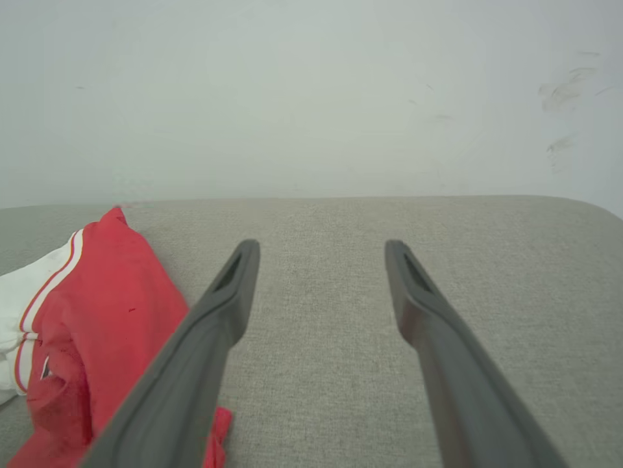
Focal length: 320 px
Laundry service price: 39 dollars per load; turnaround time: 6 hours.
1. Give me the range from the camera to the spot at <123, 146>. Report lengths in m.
0.628 m.
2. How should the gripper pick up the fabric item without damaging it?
Pinch a raised fold gently between the fingers and lift it slowly so the fabric doesn't snag or stretch.
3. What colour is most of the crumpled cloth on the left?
Most of the crumpled cloth is red.
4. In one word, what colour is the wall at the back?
White
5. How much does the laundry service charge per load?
The laundry service charges 39 dollars per load.
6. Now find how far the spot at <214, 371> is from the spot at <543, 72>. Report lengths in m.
My estimate is 0.630 m.
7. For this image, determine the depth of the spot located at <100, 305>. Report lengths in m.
Close to 0.231 m.
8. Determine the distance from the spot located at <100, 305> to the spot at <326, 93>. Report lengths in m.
roughly 0.455 m
